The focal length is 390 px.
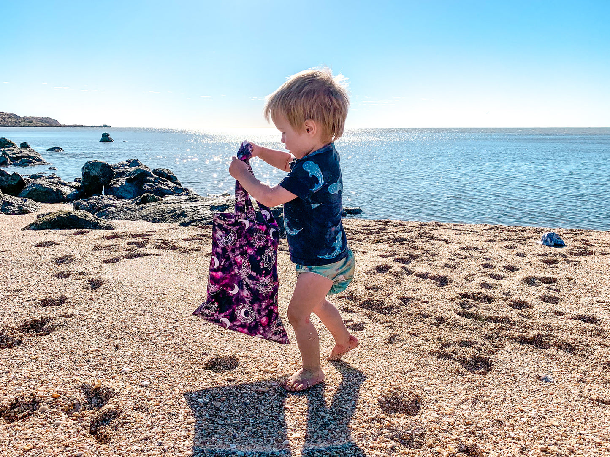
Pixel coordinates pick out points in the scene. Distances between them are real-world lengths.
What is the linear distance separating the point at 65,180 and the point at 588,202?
2254 cm

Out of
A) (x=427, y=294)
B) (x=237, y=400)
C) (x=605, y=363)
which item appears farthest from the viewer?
(x=427, y=294)

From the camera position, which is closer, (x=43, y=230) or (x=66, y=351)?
(x=66, y=351)

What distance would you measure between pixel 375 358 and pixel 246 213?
146 centimetres

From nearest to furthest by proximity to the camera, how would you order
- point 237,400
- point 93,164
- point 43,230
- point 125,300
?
point 237,400
point 125,300
point 43,230
point 93,164

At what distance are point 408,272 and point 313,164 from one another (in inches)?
119

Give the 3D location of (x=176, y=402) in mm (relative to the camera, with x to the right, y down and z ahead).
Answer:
(-749, 1013, 2260)

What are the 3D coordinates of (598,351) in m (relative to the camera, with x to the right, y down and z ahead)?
(2.28, 0.96, 3.02)

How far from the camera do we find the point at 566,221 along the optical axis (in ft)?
35.2

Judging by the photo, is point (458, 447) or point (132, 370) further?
point (132, 370)

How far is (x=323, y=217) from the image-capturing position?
2.37 meters

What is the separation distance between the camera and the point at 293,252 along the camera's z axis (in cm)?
244

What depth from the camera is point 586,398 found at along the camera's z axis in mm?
2480

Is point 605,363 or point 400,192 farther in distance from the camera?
point 400,192

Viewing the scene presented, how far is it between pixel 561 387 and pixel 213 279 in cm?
245

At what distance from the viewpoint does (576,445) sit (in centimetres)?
206

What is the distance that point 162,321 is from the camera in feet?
10.6

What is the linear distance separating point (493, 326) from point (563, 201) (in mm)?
12429

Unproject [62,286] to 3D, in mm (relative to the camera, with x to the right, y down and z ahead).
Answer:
(-2302, 551, 3686)

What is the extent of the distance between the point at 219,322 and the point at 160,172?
14087mm

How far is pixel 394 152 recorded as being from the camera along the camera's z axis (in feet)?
166

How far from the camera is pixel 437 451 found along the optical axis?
201 cm

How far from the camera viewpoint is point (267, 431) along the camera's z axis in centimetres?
210
